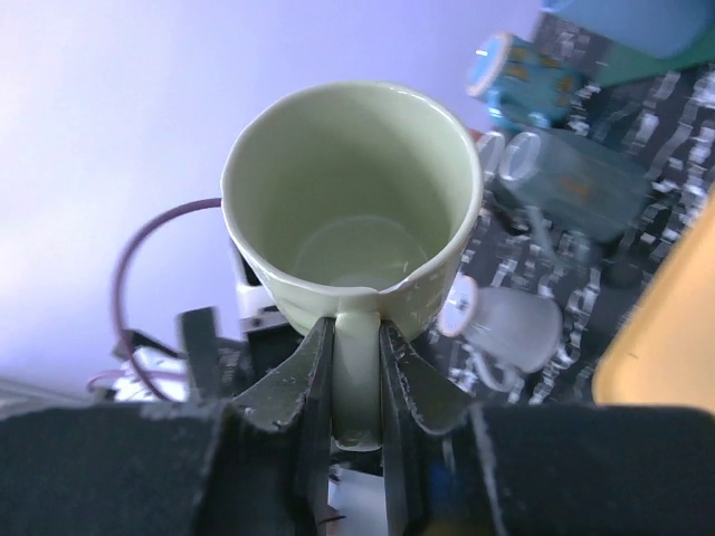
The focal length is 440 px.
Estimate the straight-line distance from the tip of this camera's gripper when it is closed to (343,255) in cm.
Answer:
6.0

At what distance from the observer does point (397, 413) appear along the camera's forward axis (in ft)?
0.245

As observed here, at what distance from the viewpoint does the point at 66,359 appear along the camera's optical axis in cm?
75.6

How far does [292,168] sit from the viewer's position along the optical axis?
0.175 metres

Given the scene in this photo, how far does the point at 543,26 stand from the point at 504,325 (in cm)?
54.3

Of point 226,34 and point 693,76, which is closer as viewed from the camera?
point 693,76

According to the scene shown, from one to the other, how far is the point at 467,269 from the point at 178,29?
571mm

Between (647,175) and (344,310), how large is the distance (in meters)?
0.386

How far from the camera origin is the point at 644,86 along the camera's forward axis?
437mm

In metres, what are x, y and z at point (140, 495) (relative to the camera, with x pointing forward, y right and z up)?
(0.030, -0.015, -0.015)

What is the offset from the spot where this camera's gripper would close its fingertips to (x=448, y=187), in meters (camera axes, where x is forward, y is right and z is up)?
(0.016, 0.034, 0.052)

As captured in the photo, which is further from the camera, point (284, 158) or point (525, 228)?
point (525, 228)

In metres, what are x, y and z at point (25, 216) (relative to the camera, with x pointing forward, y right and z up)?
(0.691, -0.538, 0.091)

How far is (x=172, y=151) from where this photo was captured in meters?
0.701

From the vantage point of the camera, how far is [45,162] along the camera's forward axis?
26.62 inches

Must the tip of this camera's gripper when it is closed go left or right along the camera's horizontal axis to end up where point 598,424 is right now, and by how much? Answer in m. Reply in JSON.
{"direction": "right", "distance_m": 0.020}

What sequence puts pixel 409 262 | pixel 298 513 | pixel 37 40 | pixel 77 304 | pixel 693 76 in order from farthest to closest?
pixel 77 304, pixel 37 40, pixel 693 76, pixel 409 262, pixel 298 513

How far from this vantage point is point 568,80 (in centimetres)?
54.0

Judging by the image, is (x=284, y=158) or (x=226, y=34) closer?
(x=284, y=158)

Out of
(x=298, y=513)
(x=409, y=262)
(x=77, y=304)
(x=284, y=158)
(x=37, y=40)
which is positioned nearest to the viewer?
(x=298, y=513)

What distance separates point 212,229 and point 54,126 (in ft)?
0.913

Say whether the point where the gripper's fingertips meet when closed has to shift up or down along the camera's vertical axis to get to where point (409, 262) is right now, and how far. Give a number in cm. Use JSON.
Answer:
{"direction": "up", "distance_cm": 2.4}

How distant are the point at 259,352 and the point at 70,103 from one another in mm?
631

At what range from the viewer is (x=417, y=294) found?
0.453ft

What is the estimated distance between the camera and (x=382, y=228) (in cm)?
20.6

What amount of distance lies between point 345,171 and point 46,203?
710mm

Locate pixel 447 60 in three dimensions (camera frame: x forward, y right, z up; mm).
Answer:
(733, 144, 357)
